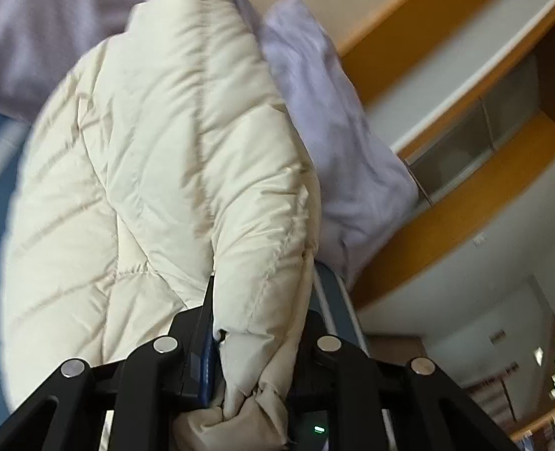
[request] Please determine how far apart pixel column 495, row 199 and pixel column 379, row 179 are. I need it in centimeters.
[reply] 116.1 cm
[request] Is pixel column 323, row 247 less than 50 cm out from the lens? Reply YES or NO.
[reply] NO
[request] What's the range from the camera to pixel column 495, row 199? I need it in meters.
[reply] 1.349 m
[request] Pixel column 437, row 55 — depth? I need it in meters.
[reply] 0.585 m
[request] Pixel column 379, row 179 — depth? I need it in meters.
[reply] 0.672 m
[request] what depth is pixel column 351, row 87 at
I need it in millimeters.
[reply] 535 mm
